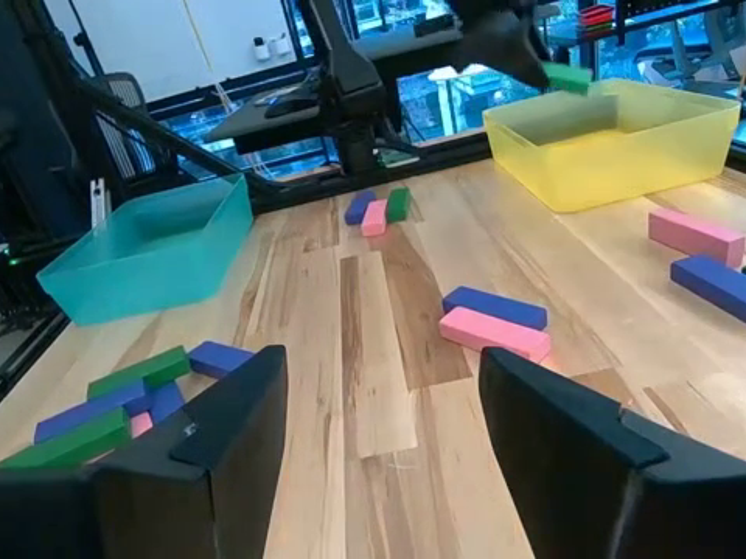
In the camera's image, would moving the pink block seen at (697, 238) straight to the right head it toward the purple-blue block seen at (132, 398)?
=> no
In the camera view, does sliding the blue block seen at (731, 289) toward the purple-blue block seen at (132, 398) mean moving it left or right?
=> left
